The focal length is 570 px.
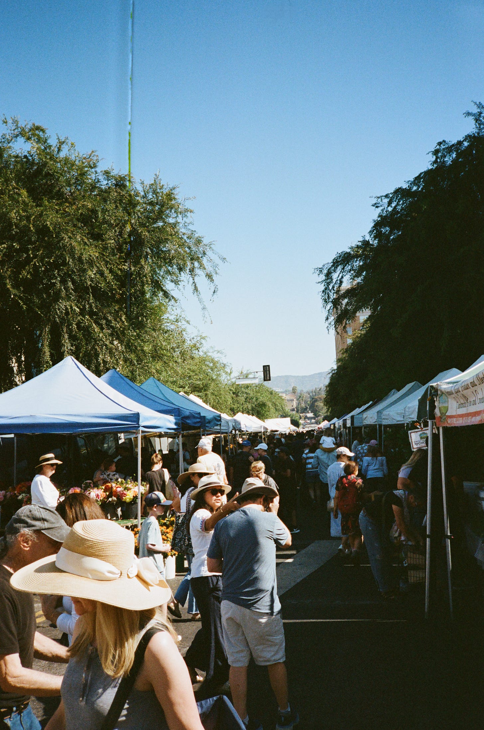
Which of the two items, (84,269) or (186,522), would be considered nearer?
(186,522)

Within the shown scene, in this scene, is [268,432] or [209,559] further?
[268,432]

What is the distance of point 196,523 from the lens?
5.19 m

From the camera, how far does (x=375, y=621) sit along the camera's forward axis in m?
6.23

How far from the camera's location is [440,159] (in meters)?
15.0

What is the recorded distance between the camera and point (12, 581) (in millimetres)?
2062

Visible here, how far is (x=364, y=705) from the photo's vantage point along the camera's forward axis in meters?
4.22

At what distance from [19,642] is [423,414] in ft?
19.2

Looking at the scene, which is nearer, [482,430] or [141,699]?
[141,699]

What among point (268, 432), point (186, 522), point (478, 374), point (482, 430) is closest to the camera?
point (478, 374)

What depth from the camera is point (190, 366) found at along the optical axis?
29.8 m

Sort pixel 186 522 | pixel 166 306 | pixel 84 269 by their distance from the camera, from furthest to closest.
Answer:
pixel 166 306, pixel 84 269, pixel 186 522

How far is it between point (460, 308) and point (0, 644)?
1360cm

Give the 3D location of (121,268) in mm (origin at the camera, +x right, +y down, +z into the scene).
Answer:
(-3789, -3050, 17859)

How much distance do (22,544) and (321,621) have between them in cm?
449

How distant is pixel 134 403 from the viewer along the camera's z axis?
32.8 feet

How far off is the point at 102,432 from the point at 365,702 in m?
6.63

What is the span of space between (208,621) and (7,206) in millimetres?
13852

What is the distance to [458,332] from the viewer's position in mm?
14273

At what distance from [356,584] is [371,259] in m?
11.1

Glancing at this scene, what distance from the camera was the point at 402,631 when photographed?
5875 mm

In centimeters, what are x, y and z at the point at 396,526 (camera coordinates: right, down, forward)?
(201, 211, 739)

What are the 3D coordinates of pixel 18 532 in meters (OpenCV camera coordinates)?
(-1.09, 0.82, 2.78)
